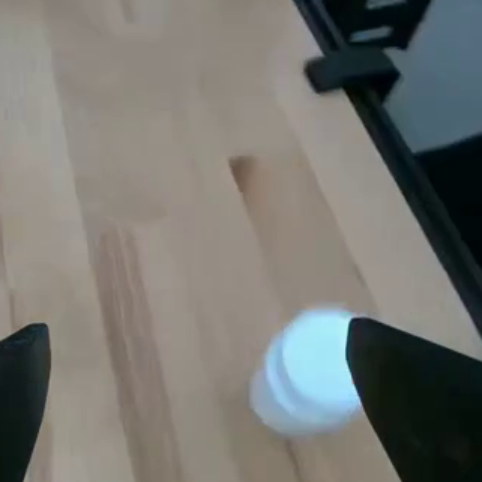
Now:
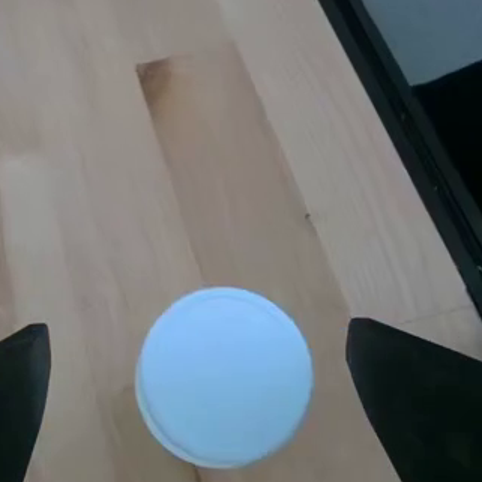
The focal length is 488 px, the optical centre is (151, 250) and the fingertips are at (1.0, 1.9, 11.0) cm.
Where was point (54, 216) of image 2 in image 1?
[177, 267]
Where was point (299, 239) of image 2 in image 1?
[351, 285]
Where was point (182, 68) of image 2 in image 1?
[262, 161]
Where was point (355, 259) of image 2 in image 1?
[392, 300]
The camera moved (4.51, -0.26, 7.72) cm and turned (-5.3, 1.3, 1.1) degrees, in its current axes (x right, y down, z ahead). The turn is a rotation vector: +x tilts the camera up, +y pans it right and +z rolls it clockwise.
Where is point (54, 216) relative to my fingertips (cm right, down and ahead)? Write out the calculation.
In image 1: (177, 267)
Lens distortion: small
Without the rotation = (177, 267) rotated by (5.3, -1.3, -1.1) degrees = (166, 221)
Shift in x = 166 − 54 = 112 px
Pixels from centre = 166 − 151 = 15 px
Depth = (focal length × move right − pixels from centre × move ahead) ÷ shift = (488 × 4.51 − 15 × 7.72) ÷ 112 = (2200.88 − 115.8) ÷ 112 = 2085.08 ÷ 112 = 18.6 cm
Right of the camera = (x − centre x) × depth ÷ focal length = (54 − 151) × 18.6 ÷ 488 = -3.7 cm
Down from the camera = (y − centre y) × depth ÷ focal length = (216 − 250) × 18.6 ÷ 488 = -1.3 cm
From the fingertips = (right, down, depth) − fingertips = (-3.7, -1.3, 18.6) − (1.0, 1.9, 11.0) = (-4.7, -3.2, 7.6) cm
Would closing now pinch that exact spot? no
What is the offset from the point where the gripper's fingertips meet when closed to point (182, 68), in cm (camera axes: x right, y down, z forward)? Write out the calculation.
In image 1: (262, 161)
Lens distortion: small
Without the rotation = (262, 161) rotated by (5.3, -1.3, -1.1) degrees = (250, 112)
Shift in x = 250 − 182 = 68 px
Pixels from centre = 250 − 151 = 99 px
Depth = (focal length × move right − pixels from centre × move ahead) ÷ shift = (488 × 4.51 − 99 × 7.72) ÷ 68 = (2200.88 − 764.28) ÷ 68 = 1436.6 ÷ 68 = 21.1 cm
Right of the camera = (x − centre x) × depth ÷ focal length = (182 − 151) × 21.1 ÷ 488 = 1.3 cm
Down from the camera = (y − centre y) × depth ÷ focal length = (68 − 250) × 21.1 ÷ 488 = -7.9 cm
From the fingertips = (right, down, depth) − fingertips = (1.3, -7.9, 21.1) − (1.0, 1.9, 11.0) = (0.3, -9.8, 10.1) cm
Would closing now pinch that exact spot? no
